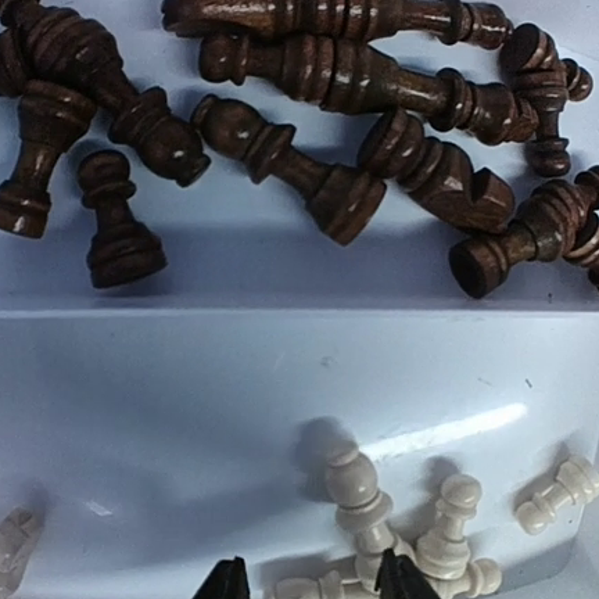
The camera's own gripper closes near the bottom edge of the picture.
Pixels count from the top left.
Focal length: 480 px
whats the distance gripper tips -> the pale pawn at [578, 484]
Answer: 8.9 centimeters
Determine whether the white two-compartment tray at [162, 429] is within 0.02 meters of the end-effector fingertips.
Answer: no
